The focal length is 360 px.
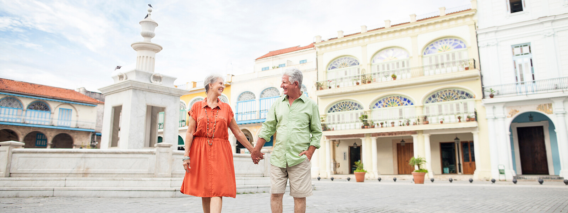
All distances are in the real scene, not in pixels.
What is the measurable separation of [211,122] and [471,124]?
19.7 metres

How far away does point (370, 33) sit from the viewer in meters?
24.4

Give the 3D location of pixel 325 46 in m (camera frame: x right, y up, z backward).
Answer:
(3.05, 4.48, -26.58)

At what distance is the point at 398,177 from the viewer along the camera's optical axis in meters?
22.0

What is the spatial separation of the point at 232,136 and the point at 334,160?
8.41 meters

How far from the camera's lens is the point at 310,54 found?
30062 millimetres

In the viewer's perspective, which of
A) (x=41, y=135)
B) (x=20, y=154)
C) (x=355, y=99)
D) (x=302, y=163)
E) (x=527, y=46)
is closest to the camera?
(x=302, y=163)

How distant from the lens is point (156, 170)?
7523mm

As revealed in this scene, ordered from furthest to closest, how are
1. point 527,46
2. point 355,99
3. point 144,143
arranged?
point 355,99, point 527,46, point 144,143

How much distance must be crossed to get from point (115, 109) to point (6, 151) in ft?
8.18

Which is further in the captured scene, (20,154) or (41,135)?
(41,135)

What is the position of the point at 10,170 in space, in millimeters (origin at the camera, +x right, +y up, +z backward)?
(-5609, -1307, -7320)

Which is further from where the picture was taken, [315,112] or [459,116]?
[459,116]

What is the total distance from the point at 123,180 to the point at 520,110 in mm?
19902

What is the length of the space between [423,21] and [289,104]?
2167cm

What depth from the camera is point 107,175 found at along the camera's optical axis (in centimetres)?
749

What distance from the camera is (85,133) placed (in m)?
33.1

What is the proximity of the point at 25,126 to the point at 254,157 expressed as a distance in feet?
107

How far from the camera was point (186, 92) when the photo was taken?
1022 cm

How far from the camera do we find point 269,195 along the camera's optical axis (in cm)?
832

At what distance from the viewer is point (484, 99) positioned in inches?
778

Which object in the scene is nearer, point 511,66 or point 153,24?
point 153,24

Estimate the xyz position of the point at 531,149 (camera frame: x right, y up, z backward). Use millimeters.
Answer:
(14067, -2450, -20281)
